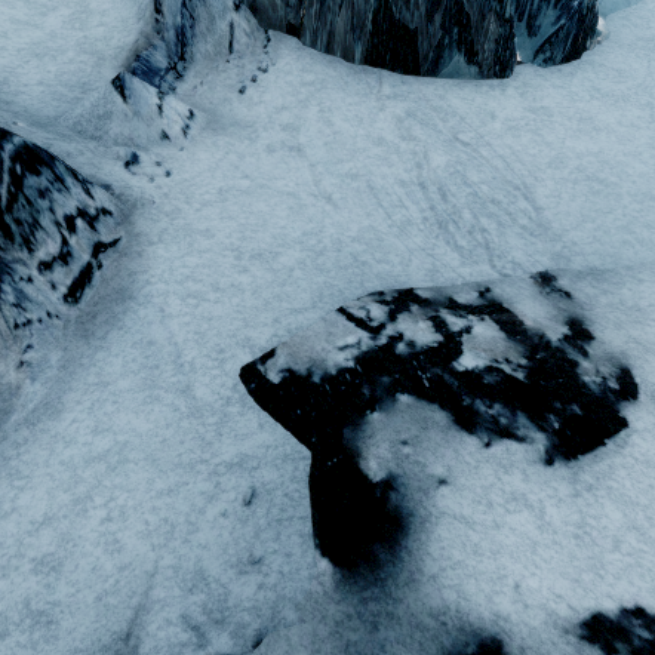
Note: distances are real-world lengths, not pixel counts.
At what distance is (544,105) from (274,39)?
3187 mm

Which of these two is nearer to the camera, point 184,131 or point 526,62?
point 184,131

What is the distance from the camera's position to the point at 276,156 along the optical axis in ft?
15.2

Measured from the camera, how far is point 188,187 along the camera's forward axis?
417cm

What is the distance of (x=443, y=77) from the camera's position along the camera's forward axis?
5.42 meters

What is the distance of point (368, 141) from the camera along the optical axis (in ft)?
15.9

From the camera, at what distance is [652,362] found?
365cm

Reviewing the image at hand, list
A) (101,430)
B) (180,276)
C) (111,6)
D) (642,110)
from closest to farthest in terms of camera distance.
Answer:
(101,430)
(180,276)
(111,6)
(642,110)

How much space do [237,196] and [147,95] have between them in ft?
4.25

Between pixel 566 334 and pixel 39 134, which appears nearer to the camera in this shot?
pixel 566 334

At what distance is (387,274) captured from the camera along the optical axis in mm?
4075

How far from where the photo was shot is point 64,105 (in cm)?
436

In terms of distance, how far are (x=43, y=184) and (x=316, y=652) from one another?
3.52 m

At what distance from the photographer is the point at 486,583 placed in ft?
8.56

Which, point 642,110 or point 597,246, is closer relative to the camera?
point 597,246

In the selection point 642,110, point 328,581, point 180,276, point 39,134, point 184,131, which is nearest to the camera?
point 328,581

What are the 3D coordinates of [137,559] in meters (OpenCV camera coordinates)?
(-1.13, 1.38, 2.83)

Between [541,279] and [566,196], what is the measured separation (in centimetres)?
118

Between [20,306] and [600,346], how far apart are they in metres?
4.40

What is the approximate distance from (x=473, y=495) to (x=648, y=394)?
5.27 ft

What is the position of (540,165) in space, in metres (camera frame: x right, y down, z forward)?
(2.24, -1.72, 5.00)

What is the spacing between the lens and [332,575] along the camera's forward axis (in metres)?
2.81

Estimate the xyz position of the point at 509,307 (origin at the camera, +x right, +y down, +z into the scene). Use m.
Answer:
(1.51, -0.17, 3.95)
